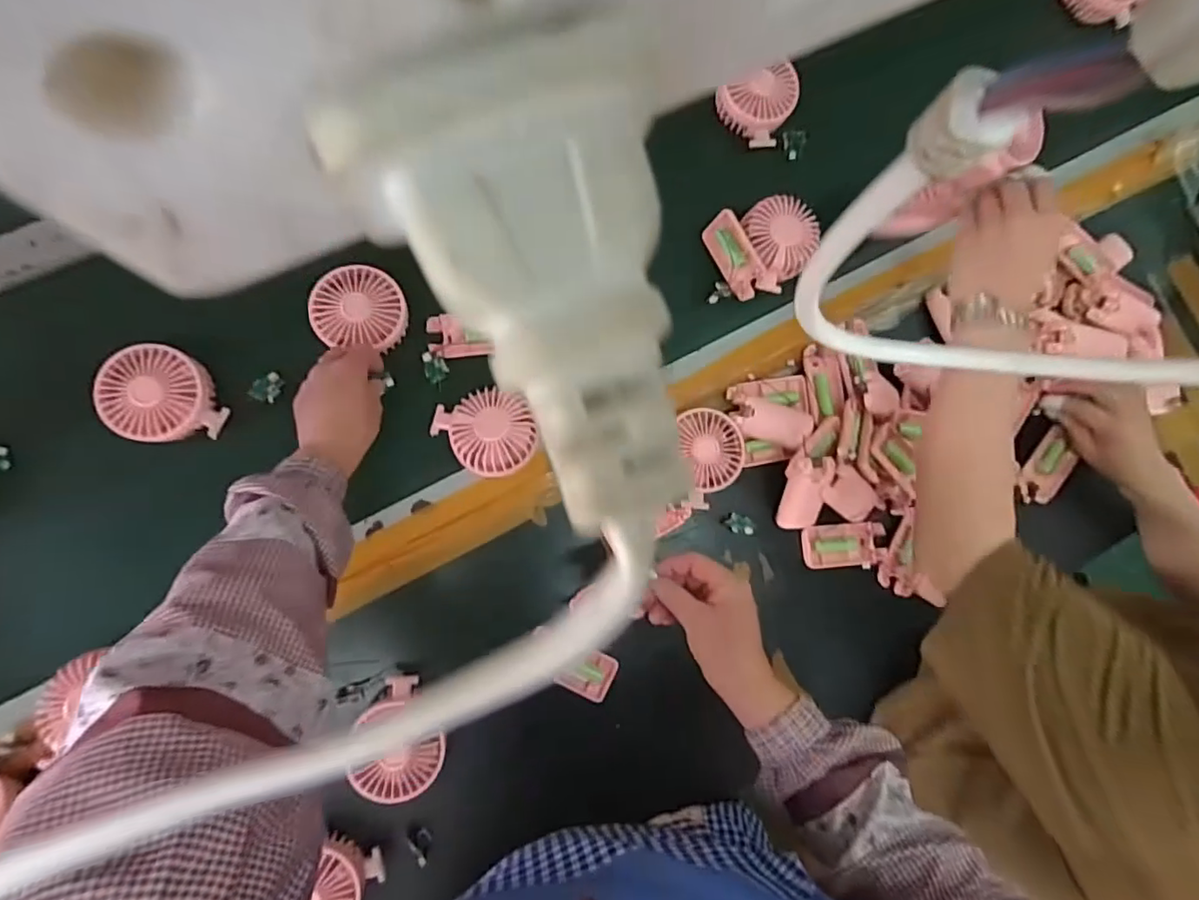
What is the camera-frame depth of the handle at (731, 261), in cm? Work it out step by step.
Edges: (713, 218), (754, 297)
Actual span parallel to the image plane ~ 9.8 cm
Span in pixels = sqrt((754 - 713)**2 + (297 - 218)**2) = 89 px
Focal length ~ 570 px
Depth = focal length * actual span / span in pixels = 570 * 9.8 / 89 = 62.8 cm
